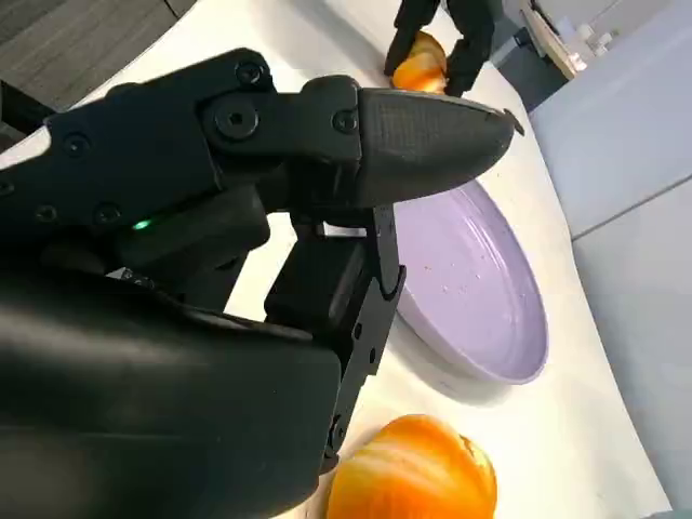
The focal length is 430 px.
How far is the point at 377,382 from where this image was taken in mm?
213

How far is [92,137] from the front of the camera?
0.06 metres

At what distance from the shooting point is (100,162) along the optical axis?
0.198 ft

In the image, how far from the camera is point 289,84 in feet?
0.97

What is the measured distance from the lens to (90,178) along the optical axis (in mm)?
60

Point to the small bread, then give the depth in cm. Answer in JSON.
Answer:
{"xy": [421, 65], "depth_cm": 37.7}

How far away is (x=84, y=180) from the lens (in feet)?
0.20

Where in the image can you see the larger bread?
[416,476]

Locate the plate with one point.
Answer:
(476,292)

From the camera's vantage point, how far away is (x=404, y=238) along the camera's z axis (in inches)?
11.20
